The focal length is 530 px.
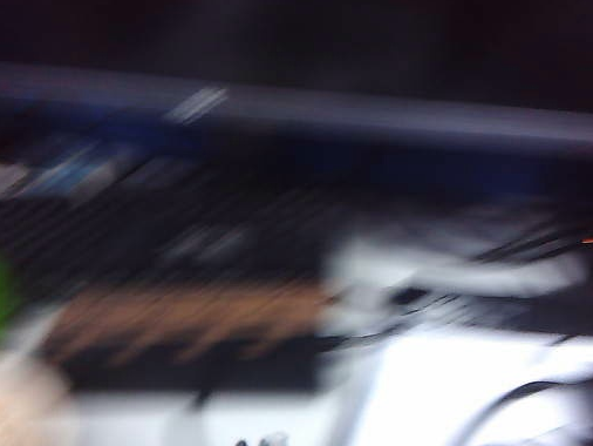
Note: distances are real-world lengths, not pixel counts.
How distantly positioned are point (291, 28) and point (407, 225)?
0.236 meters

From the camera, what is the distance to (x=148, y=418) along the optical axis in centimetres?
33.8

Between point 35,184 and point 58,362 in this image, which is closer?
point 58,362

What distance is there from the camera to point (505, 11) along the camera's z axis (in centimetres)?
33.9

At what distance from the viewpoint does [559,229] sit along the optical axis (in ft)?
1.687

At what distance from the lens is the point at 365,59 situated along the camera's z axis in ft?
1.218

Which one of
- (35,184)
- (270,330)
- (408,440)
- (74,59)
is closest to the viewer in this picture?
(408,440)

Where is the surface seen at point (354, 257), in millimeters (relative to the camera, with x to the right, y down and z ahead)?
(53, 32, 487)

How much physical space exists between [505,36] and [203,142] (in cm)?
29.3

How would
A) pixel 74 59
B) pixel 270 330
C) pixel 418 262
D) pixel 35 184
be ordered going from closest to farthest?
1. pixel 270 330
2. pixel 74 59
3. pixel 418 262
4. pixel 35 184

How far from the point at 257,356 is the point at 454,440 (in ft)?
0.425

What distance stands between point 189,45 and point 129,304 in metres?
0.193

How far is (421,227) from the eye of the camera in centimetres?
52.6

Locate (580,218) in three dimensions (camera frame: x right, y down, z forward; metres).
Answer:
(0.280, -0.004, 0.525)

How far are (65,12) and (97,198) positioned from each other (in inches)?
6.16

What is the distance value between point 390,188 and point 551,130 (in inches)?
8.42

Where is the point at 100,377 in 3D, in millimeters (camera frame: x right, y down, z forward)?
(-122, 96, 332)

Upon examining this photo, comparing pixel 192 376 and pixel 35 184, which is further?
pixel 35 184

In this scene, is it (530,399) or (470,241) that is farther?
(470,241)

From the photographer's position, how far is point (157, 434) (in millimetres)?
328

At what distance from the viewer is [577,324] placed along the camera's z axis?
402mm

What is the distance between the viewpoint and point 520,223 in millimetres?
526

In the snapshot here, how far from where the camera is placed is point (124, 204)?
18.74 inches
